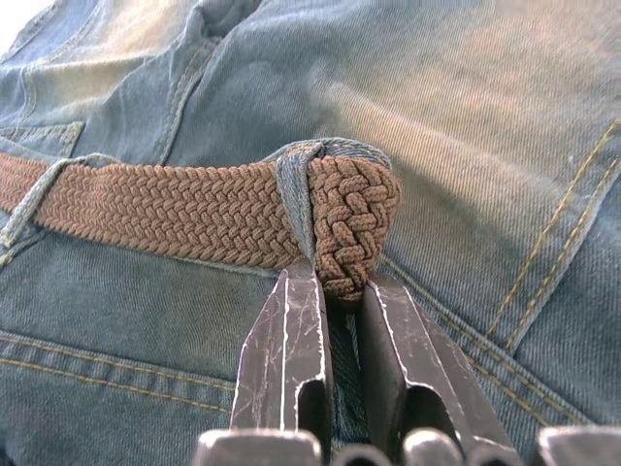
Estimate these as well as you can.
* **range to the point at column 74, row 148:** 23.2 centimetres
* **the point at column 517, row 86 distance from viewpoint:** 14.7 centimetres
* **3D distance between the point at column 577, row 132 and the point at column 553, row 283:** 5.8 centimetres
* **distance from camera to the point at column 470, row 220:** 12.4 centimetres
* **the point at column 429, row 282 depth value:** 12.1 centimetres
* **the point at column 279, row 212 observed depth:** 11.7 centimetres
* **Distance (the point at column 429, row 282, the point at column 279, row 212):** 5.2 centimetres
